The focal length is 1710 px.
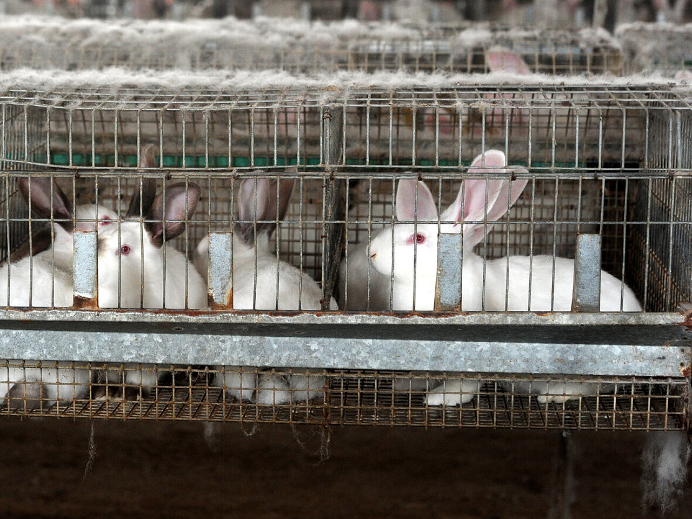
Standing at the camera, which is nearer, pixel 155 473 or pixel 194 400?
pixel 194 400

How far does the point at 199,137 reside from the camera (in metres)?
6.42

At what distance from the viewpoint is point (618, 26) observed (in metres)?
7.84

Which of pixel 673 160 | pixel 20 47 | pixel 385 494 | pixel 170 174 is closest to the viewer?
pixel 170 174

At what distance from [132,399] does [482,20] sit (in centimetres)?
633

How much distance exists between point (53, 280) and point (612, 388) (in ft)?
5.18

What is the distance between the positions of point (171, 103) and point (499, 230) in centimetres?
222

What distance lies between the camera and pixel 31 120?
5.40 meters

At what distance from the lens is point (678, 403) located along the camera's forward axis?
159 inches

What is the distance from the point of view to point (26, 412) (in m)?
4.06

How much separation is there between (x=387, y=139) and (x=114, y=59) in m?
1.42

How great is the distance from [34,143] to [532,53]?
2.33 metres

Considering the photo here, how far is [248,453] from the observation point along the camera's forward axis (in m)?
6.12

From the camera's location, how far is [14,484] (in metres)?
6.01

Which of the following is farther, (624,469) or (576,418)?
(624,469)

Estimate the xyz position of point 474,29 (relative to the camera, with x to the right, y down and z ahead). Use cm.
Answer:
(58, -104, 771)

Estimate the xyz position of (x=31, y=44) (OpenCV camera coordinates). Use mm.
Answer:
(-1322, -906, 7187)

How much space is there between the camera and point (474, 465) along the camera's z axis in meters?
6.05

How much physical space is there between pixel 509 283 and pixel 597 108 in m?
0.90

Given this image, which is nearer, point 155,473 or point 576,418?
point 576,418

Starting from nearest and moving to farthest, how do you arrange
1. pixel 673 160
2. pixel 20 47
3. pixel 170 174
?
pixel 170 174, pixel 673 160, pixel 20 47

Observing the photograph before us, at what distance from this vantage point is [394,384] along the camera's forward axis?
4469mm

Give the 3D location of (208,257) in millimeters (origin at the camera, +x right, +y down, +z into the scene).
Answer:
(-313, -4, 3910)
